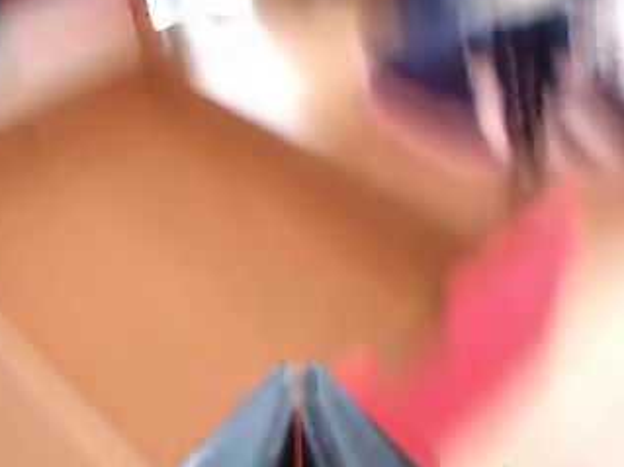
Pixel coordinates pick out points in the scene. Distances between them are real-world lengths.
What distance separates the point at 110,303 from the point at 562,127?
34.5 centimetres

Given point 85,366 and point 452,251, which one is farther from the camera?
point 452,251

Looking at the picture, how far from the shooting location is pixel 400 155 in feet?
2.088

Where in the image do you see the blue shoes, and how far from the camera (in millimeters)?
(507, 42), 618 millimeters

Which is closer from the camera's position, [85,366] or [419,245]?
[85,366]

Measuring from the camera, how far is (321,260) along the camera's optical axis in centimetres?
55.1

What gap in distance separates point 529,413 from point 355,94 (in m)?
0.325

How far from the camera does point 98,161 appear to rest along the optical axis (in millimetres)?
615

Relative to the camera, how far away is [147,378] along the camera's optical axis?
0.473m

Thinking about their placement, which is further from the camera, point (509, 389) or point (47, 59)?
point (47, 59)

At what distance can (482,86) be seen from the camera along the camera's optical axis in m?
0.630

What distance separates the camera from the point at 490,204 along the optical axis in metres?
0.590

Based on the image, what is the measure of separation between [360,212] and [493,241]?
0.089 metres

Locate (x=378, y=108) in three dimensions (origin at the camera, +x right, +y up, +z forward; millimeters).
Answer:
(52, 98, 690)

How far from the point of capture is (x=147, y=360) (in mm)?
483

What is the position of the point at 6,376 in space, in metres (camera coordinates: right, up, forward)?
(-0.114, -0.053, 0.327)

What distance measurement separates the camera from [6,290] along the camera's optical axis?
1.728 feet
